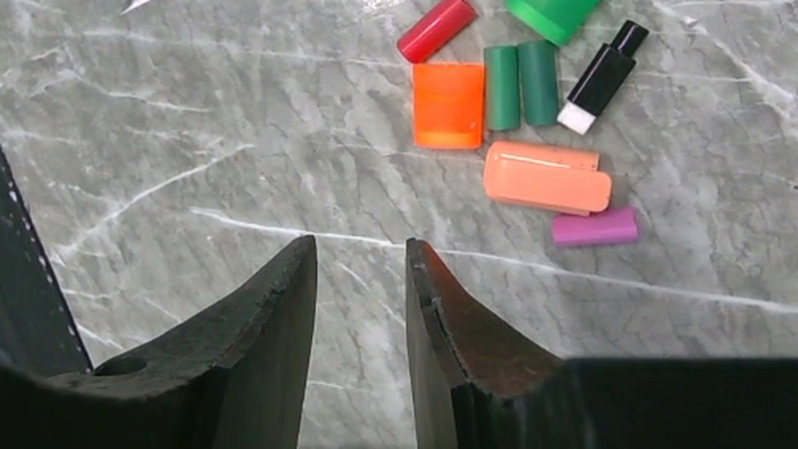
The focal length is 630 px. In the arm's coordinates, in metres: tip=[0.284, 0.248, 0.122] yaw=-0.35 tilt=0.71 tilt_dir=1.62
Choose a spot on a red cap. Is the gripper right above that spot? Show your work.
Red cap: at (451, 16)
Going straight down, the gripper lands at: (456, 162)
Error right in the picture ≈ -0.001 m
Error up in the picture ≈ 0.056 m
Picture right, in the arm's axes = (cos(yaw), sin(yaw)) = (cos(-0.35), sin(-0.35)) = (0.939, -0.343)
Picture up, in the arm's axes = (-sin(yaw), cos(yaw)) = (0.343, 0.939)
Move = error right · picture right + error up · picture up = -0.001 · (0.939, -0.343) + 0.056 · (0.343, 0.939) = (0.018, 0.053) m
Goal = tip + move = (0.284, 0.248) + (0.018, 0.053) = (0.302, 0.301) m
Distance to move = √(0.018² + 0.053²) = 0.056 m
Lined up (within 0.02 m)? 0.056 ≥ 0.02, so no
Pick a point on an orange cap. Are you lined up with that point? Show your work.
Orange cap: at (448, 88)
Going straight down, the gripper lands at: (456, 162)
Error right in the picture ≈ -0.001 m
Error up in the picture ≈ 0.030 m
Picture right, in the arm's axes = (cos(yaw), sin(yaw)) = (cos(-0.35), sin(-0.35)) = (0.939, -0.343)
Picture up, in the arm's axes = (-sin(yaw), cos(yaw)) = (0.343, 0.939)
Move = error right · picture right + error up · picture up = -0.001 · (0.939, -0.343) + 0.030 · (0.343, 0.939) = (0.009, 0.029) m
Goal = tip + move = (0.284, 0.248) + (0.009, 0.029) = (0.293, 0.277) m
Distance to move = √(0.009² + 0.029²) = 0.030 m
Lined up (within 0.02 m)? 0.030 ≥ 0.02, so no
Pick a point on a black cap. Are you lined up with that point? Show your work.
Black cap: at (630, 35)
Going straight down, the gripper lands at: (456, 162)
Error right in the picture ≈ 0.061 m
Error up in the picture ≈ 0.050 m
Picture right, in the arm's axes = (cos(yaw), sin(yaw)) = (cos(-0.35), sin(-0.35)) = (0.939, -0.343)
Picture up, in the arm's axes = (-sin(yaw), cos(yaw)) = (0.343, 0.939)
Move = error right · picture right + error up · picture up = 0.061 · (0.939, -0.343) + 0.050 · (0.343, 0.939) = (0.074, 0.026) m
Goal = tip + move = (0.284, 0.248) + (0.074, 0.026) = (0.358, 0.274) m
Distance to move = √(0.074² + 0.026²) = 0.078 m
Lined up (within 0.02 m)? 0.078 ≥ 0.02, so no
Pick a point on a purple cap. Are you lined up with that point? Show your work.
Purple cap: at (606, 227)
Going straight down, the gripper lands at: (456, 162)
Error right in the picture ≈ 0.059 m
Error up in the picture ≈ -0.018 m
Picture right, in the arm's axes = (cos(yaw), sin(yaw)) = (cos(-0.35), sin(-0.35)) = (0.939, -0.343)
Picture up, in the arm's axes = (-sin(yaw), cos(yaw)) = (0.343, 0.939)
Move = error right · picture right + error up · picture up = 0.059 · (0.939, -0.343) + (-0.018) · (0.343, 0.939) = (0.049, -0.037) m
Goal = tip + move = (0.284, 0.248) + (0.049, -0.037) = (0.333, 0.211) m
Distance to move = √(0.049² + (-0.037)²) = 0.061 m
Lined up (within 0.02 m)? 0.061 ≥ 0.02, so no
